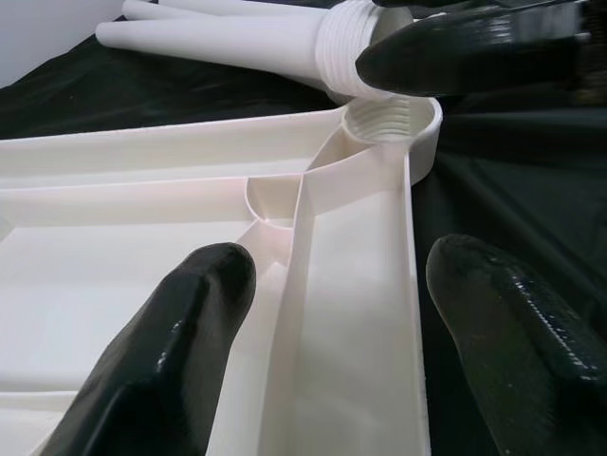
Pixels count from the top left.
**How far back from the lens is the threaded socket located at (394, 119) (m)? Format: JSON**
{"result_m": 0.233}

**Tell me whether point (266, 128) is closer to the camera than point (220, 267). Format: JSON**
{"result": false}

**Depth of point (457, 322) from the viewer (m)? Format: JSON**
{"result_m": 0.087}

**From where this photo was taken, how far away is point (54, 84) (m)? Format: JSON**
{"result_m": 0.528}

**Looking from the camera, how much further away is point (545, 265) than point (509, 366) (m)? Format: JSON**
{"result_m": 0.146}

